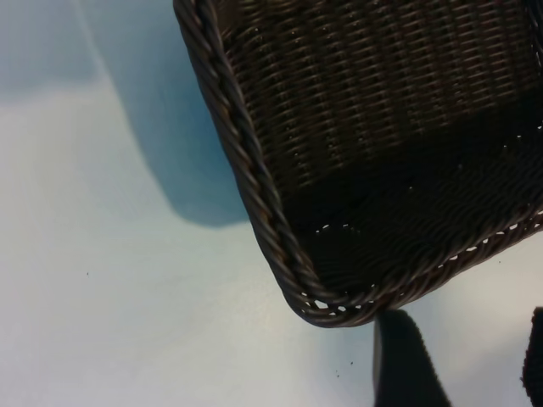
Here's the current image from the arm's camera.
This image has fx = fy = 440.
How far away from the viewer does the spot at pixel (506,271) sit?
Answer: 27.0 centimetres
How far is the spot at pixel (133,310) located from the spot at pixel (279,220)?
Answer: 8.7 centimetres
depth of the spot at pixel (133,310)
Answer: 19.6 centimetres
